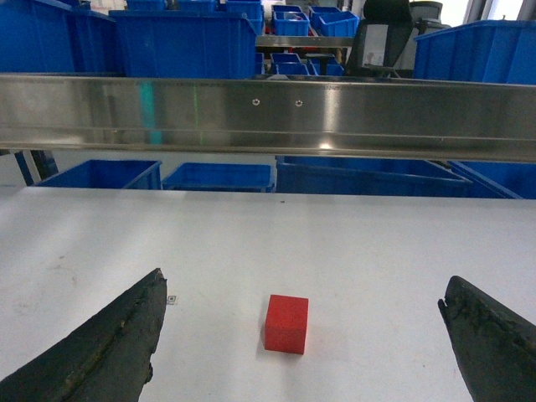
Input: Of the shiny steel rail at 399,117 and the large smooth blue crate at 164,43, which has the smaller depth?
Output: the shiny steel rail
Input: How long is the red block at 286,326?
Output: 5 centimetres
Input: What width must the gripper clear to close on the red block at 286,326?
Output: 3 centimetres
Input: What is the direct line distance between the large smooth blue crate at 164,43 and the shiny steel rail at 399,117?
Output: 71 centimetres
